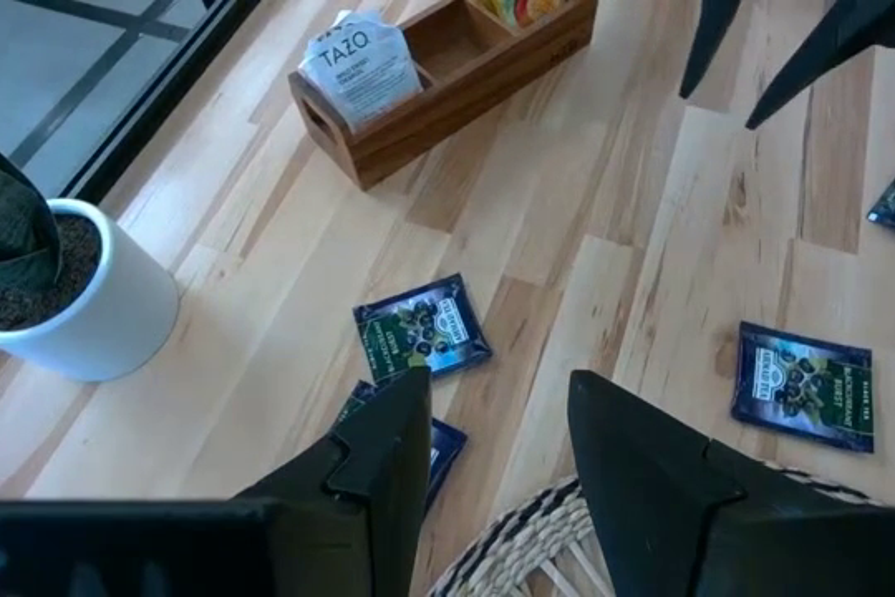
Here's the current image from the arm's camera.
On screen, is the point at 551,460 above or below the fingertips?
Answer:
Below.
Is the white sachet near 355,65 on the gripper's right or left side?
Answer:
Left.
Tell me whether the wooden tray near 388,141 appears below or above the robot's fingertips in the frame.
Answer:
Above.
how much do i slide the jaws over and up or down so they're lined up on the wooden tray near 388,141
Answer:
Left 0.064 m and up 0.032 m.
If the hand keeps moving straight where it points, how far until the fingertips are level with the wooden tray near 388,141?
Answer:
0.312 m.
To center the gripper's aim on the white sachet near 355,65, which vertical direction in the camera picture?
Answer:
Up.
